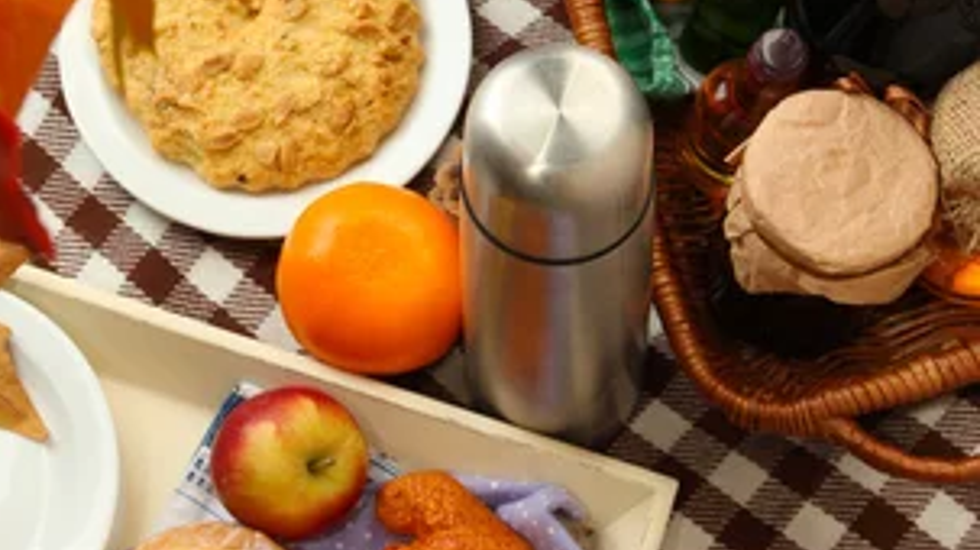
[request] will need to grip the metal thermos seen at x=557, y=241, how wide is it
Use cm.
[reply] 7.9 cm
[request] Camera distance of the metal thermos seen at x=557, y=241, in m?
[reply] 1.391 m
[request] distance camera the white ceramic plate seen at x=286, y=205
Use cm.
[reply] 157.7 cm
